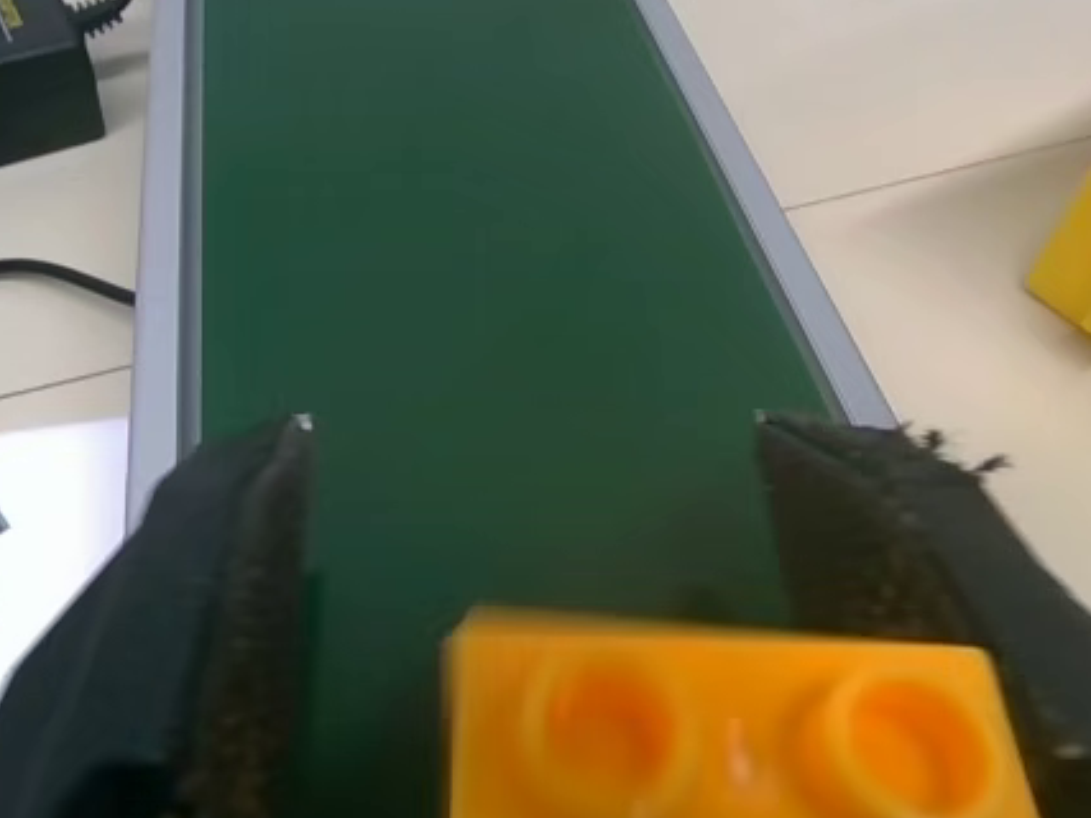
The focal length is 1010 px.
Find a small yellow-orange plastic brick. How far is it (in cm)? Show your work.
Location: (744, 778)
Endpoints: (448, 787), (1028, 787)
Size in pixels = 1028 - 448 = 580 px
True size ≈ 3.6 cm
Distance from the camera = focal length × true size / size in pixels = 1010 × 3.6 / 580 = 6.3 cm
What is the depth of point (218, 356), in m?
0.132
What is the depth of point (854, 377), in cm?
13.5
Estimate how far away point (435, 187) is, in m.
0.156
